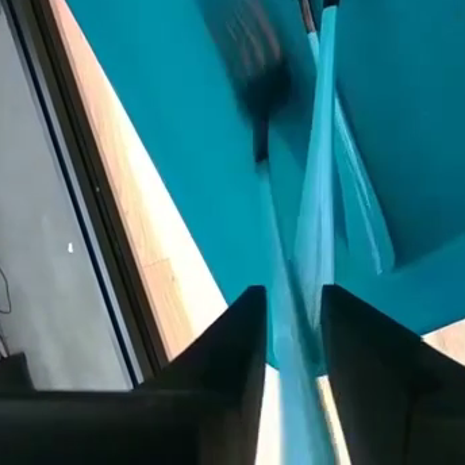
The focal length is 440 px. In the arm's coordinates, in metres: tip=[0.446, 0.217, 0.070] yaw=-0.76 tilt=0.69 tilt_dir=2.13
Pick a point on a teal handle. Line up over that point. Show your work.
Teal handle: pixel (315, 235)
Spot straight below the gripper: (300, 297)
Offset right in the image ≈ -0.001 m
Offset up in the image ≈ 0.016 m
Image right, in the arm's axes = (cos(yaw), sin(yaw)) = (cos(-0.76), sin(-0.76)) = (0.725, -0.689)
Image up, in the arm's axes = (-sin(yaw), cos(yaw)) = (0.689, 0.725)
Move = offset right * image right + offset up * image up = -0.001 * (0.725, -0.689) + 0.016 * (0.689, 0.725) = (0.010, 0.012) m
Goal = tip + move = (0.446, 0.217) + (0.010, 0.012) = (0.456, 0.229) m
Length of the move = sqrt(0.010^2 + 0.012^2) = 0.016 m
Already lined up (within 0.02 m)? 0.016 < 0.02, so yes
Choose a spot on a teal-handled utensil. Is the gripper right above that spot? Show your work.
Teal-handled utensil: pixel (314, 181)
Spot straight below the gripper: (300, 297)
Offset right in the image ≈ -0.004 m
Offset up in the image ≈ 0.029 m
Image right, in the arm's axes = (cos(yaw), sin(yaw)) = (cos(-0.76), sin(-0.76)) = (0.725, -0.689)
Image up, in the arm's axes = (-sin(yaw), cos(yaw)) = (0.689, 0.725)
Move = offset right * image right + offset up * image up = -0.004 * (0.725, -0.689) + 0.029 * (0.689, 0.725) = (0.017, 0.024) m
Goal = tip + move = (0.446, 0.217) + (0.017, 0.024) = (0.463, 0.241) m
Length of the move = sqrt(0.017^2 + 0.024^2) = 0.029 m
Lined up (within 0.02 m)? 0.029 >= 0.02, so no
